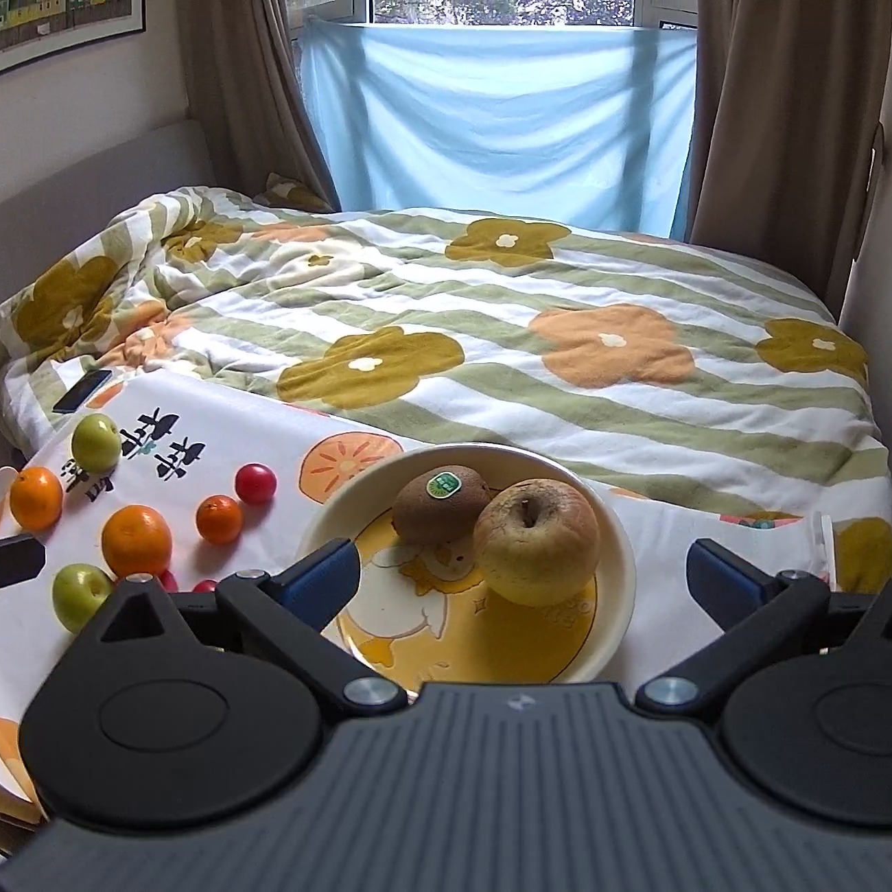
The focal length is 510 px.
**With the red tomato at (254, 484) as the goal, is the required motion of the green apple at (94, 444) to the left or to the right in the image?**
Right.

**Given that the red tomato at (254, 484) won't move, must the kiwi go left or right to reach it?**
Left.

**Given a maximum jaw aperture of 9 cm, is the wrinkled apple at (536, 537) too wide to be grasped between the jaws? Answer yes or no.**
No.

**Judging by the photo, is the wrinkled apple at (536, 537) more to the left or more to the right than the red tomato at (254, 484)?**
Right.

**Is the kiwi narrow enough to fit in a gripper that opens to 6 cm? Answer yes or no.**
Yes.

